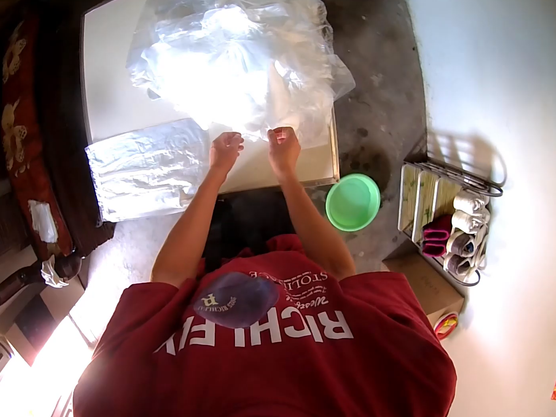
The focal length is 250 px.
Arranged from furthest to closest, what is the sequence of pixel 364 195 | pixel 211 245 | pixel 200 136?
1. pixel 364 195
2. pixel 200 136
3. pixel 211 245

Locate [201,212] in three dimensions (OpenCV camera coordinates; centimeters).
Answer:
(-13.9, 0.8, 43.2)

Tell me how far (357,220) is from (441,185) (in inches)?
21.63

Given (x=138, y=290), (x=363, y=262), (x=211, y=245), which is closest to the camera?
(x=138, y=290)

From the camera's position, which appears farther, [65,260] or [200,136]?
[65,260]

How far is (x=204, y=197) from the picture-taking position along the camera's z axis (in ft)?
1.453

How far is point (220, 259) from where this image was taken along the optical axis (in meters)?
0.455

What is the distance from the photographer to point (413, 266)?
1393 millimetres

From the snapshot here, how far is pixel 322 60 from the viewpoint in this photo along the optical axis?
0.562 m

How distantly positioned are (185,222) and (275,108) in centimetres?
35.4

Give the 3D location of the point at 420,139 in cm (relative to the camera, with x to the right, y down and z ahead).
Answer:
(91.6, -43.5, 133.0)

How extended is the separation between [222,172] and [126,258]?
1.285 meters

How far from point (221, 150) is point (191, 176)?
23.7cm

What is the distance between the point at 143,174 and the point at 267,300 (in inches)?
23.99

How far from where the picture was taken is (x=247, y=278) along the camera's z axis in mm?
326

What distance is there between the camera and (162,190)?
2.317 ft

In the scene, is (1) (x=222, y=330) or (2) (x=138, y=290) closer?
(1) (x=222, y=330)

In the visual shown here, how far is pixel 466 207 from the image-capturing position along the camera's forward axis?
805 millimetres

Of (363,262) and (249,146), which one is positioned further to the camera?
(363,262)

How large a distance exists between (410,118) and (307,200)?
1.263 meters

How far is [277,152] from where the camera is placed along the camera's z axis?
51.1cm

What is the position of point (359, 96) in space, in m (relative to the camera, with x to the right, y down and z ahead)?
(0.493, -0.663, 1.292)

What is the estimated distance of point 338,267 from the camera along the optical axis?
1.355 ft
